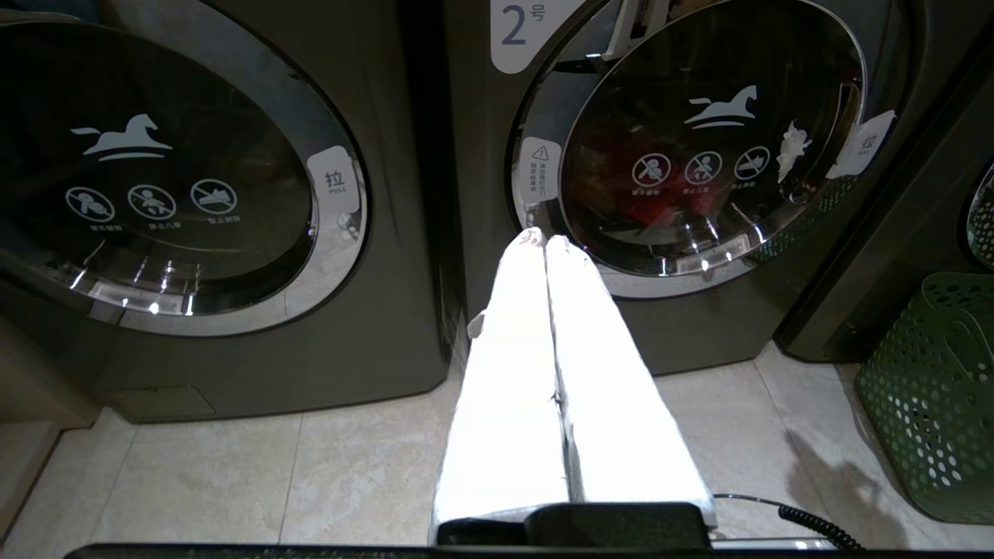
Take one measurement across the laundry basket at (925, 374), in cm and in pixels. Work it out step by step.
Actual span ≈ 42.0 cm
Edges: (925, 279), (925, 512)
Apparent span = 512 - 279 = 233 px
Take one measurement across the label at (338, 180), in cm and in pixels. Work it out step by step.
Actual span ≈ 5.4 cm
Edges: (315, 187), (355, 176)
Apparent span = sqrt((355 - 315)^2 + (187 - 176)^2) = 41 px
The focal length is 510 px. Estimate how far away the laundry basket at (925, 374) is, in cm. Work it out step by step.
Distance from the camera = focal length * actual span / apparent span = 510 * 42.0 / 233 = 91.9 cm
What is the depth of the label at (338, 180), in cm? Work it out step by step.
Distance from the camera = focal length * actual span / apparent span = 510 * 5.4 / 41 = 67.2 cm
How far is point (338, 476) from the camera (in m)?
0.99
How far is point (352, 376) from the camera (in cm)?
100.0
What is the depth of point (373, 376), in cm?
101.8
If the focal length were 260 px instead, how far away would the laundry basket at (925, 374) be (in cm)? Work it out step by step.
Distance from the camera = focal length * actual span / apparent span = 260 * 42.0 / 233 = 46.9 cm
